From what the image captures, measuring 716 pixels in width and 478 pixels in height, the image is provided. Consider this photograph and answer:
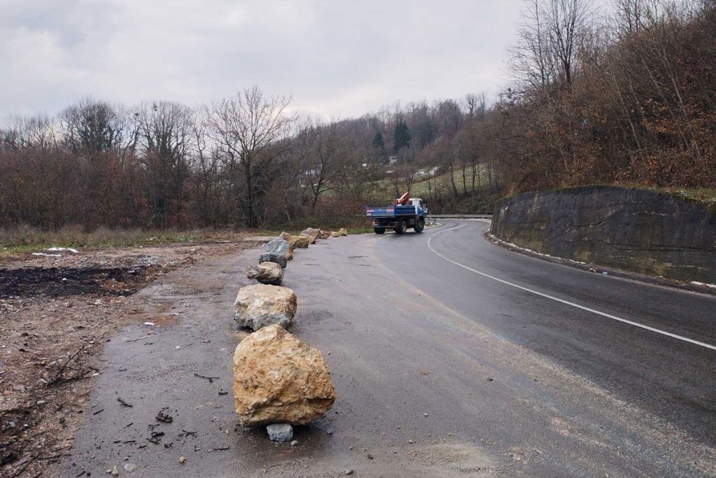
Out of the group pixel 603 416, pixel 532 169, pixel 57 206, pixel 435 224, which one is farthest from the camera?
pixel 435 224

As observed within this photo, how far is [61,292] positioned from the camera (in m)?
9.09

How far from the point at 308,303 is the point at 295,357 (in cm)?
492

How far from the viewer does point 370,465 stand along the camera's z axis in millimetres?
3414

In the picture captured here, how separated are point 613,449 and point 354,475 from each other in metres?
2.04

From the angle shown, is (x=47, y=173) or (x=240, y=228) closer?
(x=47, y=173)

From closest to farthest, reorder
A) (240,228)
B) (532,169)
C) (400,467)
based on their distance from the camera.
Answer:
(400,467) → (532,169) → (240,228)

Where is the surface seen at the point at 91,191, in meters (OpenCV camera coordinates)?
(-21.36, -3.82, 36.62)

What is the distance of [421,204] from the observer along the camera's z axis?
37656 mm

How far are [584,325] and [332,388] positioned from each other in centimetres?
505

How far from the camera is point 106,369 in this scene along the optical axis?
532 centimetres

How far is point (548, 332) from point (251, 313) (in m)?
4.52

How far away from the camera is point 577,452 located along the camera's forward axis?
3531 mm

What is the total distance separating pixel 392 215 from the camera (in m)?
34.3

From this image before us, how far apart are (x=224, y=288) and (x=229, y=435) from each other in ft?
23.1

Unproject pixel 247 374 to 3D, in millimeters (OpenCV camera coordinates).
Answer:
(-974, 1194, 4035)

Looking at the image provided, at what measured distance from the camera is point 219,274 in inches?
500

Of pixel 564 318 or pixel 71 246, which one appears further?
pixel 71 246

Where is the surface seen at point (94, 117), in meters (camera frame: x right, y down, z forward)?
(-29.58, -13.59, 51.25)

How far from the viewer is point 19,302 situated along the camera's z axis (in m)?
8.12

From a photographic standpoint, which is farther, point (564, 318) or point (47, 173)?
point (47, 173)

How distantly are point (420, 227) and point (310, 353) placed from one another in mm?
32934

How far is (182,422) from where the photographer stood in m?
4.03
